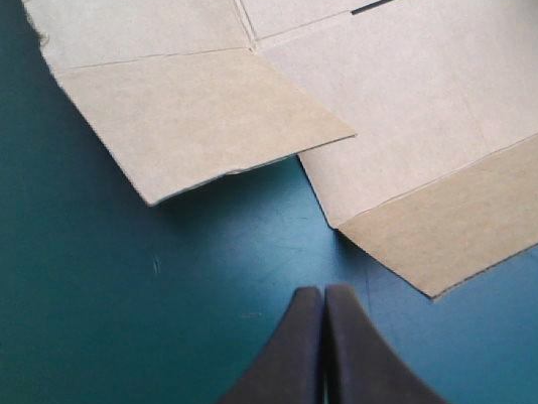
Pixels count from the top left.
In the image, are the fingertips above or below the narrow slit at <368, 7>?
below
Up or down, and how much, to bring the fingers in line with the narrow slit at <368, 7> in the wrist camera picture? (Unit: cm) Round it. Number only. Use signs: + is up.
+7
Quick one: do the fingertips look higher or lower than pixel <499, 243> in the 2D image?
lower
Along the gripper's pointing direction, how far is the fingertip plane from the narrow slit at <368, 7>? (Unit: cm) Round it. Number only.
20
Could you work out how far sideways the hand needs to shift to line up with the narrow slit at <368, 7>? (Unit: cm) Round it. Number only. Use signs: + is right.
+3
